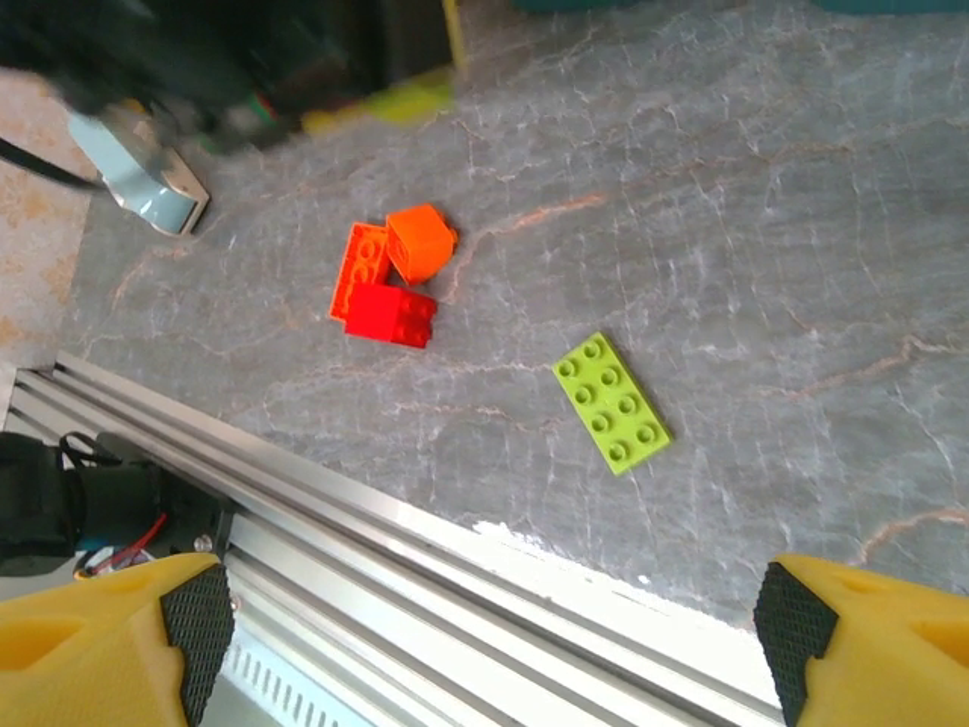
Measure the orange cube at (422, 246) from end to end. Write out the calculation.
True size ≈ 4.1 cm
Edge pixels: (399, 211), (439, 270)
Apparent size = sqrt((439 - 399)^2 + (270 - 211)^2) = 71 px
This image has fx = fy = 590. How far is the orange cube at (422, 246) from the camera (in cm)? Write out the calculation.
Distance from the camera = focal length * true size / apparent size = 590 * 4.1 / 71 = 34.1 cm
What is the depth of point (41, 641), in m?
0.070
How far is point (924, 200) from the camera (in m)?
0.236
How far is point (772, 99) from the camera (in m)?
0.270
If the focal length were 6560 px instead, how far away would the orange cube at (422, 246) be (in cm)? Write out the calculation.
Distance from the camera = focal length * true size / apparent size = 6560 * 4.1 / 71 = 378.8 cm
